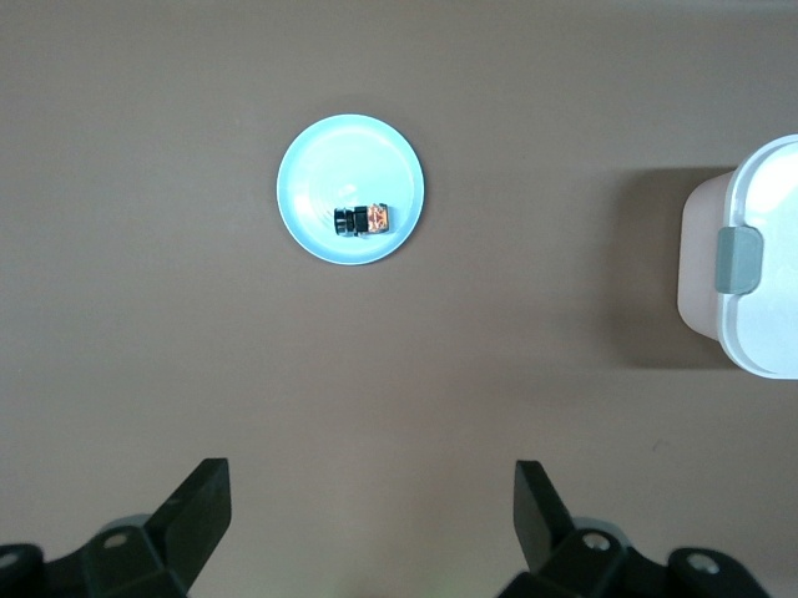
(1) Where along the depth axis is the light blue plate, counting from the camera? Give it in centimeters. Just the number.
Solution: 61.2
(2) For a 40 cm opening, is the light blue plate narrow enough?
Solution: Yes.
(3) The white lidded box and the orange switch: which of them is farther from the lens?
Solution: orange switch
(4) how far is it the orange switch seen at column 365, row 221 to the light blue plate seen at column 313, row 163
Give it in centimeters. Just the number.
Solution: 10.2
